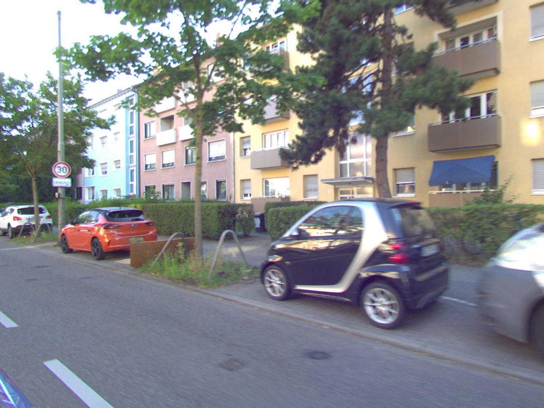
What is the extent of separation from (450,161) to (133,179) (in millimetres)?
29068

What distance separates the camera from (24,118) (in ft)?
52.2

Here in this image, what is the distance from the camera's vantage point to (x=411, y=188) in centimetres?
1629

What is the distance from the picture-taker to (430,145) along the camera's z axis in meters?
14.6

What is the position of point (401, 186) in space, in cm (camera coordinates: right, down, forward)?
(601, -76, 1657)

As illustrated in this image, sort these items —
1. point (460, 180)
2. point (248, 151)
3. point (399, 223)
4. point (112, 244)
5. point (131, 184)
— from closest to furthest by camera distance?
point (399, 223) < point (112, 244) < point (460, 180) < point (248, 151) < point (131, 184)

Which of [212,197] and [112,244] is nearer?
[112,244]

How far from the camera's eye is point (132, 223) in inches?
417

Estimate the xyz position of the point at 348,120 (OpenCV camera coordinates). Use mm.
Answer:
(2237, -2370, 10455)

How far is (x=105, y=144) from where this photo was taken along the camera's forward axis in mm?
39256

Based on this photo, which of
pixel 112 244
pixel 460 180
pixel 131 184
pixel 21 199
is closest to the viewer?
pixel 112 244

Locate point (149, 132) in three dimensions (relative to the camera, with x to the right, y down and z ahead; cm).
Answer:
(-1094, -625, 3301)

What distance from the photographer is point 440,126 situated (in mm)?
14295

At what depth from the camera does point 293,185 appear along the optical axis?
68.3 feet

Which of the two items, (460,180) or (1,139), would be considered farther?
(1,139)

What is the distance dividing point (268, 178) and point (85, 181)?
29.2m

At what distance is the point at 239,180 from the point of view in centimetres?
2407

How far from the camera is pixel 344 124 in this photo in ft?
36.1

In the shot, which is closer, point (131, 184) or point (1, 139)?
point (1, 139)

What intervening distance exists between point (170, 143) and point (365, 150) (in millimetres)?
17510

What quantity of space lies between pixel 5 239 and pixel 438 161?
20.9 m

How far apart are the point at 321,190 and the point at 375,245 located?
595 inches

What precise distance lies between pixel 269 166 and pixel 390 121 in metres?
12.4
